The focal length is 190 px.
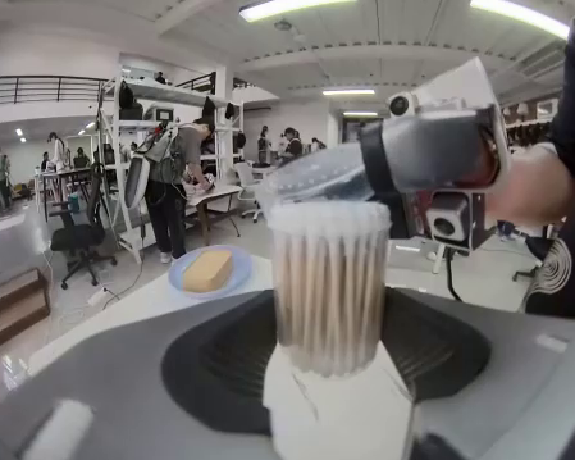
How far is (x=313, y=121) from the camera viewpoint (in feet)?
16.014

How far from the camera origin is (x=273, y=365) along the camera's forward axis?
0.337 metres

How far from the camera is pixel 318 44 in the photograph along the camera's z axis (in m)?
2.224

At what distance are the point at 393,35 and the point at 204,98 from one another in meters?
2.885

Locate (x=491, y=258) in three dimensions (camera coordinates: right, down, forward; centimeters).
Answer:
(242.4, 46.8, 158.6)

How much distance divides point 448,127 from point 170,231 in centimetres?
195.9

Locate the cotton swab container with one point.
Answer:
[324,290]

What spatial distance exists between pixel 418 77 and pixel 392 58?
1.441 metres

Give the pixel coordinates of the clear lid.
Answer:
(319, 172)

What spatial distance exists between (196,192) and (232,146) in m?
1.805

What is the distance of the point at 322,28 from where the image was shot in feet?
5.846

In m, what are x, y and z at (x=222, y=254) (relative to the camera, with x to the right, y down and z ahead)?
(-0.205, 0.079, 0.611)

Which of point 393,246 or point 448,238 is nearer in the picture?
point 448,238

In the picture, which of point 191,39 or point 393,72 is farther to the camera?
point 393,72

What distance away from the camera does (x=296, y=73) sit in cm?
353.2

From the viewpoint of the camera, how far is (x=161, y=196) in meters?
1.536

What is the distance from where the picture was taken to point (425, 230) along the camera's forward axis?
142 mm

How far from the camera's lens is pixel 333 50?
7.483 ft

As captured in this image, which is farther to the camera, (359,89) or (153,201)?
(359,89)
